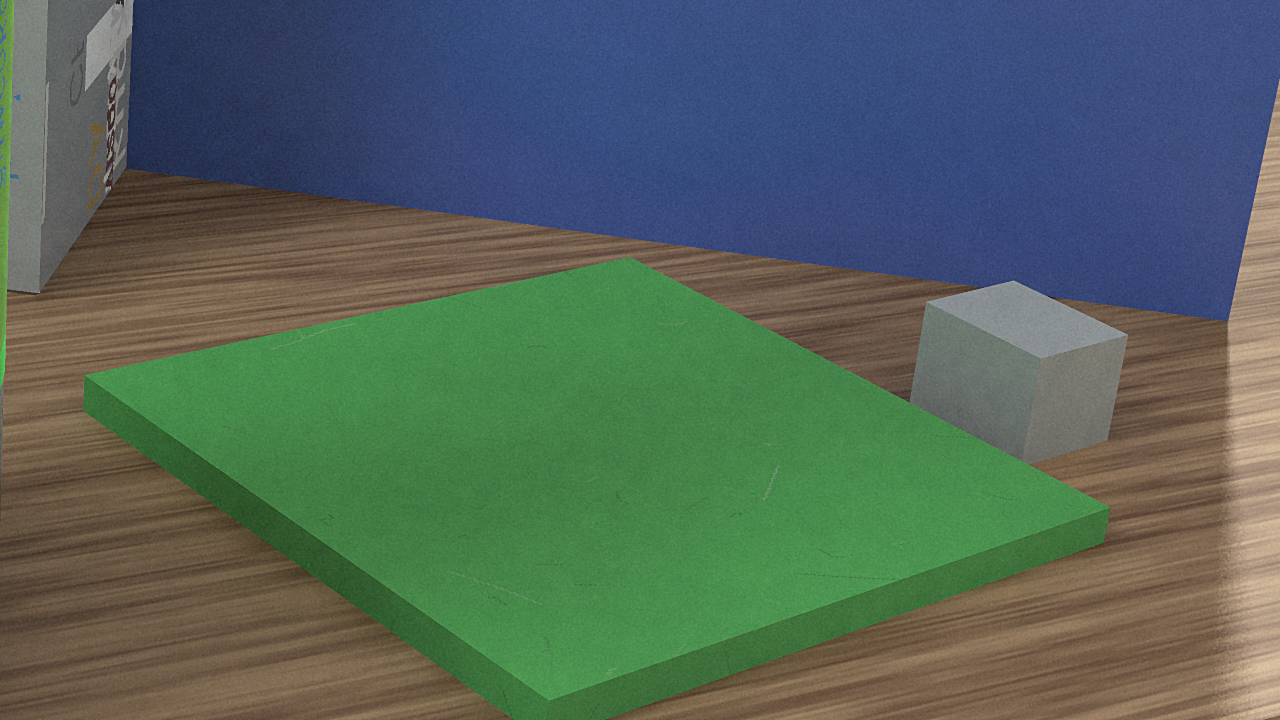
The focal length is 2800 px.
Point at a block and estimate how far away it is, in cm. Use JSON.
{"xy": [1018, 370], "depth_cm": 42.0}
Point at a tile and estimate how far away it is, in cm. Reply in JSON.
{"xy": [590, 483], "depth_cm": 38.8}
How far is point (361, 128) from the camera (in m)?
0.489
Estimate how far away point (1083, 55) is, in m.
0.472
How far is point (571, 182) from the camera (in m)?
0.489
